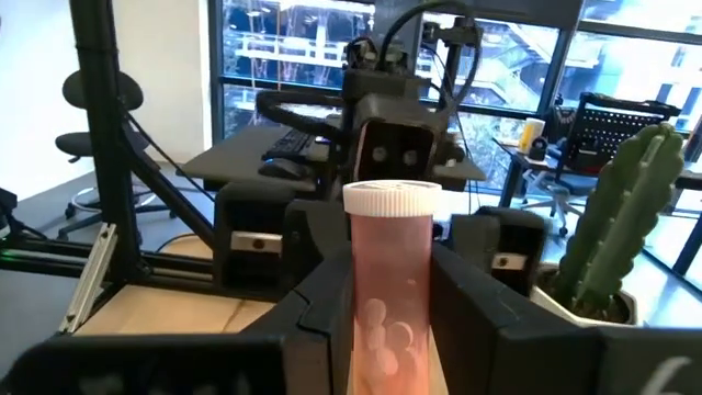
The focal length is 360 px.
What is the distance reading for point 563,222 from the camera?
312.0 cm

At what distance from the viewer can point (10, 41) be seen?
7.146ft

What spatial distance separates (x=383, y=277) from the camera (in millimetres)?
95

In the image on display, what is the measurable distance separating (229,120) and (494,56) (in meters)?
2.580

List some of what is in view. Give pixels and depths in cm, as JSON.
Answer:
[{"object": "pink bottle", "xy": [392, 288], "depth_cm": 9.5}]

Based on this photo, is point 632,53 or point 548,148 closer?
point 548,148

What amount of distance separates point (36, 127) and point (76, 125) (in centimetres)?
31.2

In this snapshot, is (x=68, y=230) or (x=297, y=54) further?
(x=297, y=54)

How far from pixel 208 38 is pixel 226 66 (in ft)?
0.903

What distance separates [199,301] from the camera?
551 mm

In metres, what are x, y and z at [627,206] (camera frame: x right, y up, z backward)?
(0.278, -0.009, -0.363)

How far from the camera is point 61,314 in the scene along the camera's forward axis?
0.488 metres

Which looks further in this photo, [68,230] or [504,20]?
[504,20]

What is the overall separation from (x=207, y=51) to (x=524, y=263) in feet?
11.868

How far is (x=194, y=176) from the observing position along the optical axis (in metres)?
0.869

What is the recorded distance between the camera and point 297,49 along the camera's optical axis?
3320 millimetres

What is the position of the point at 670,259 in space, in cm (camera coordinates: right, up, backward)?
(242.4, -48.1, -273.3)

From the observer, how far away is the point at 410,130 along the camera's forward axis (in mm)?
207
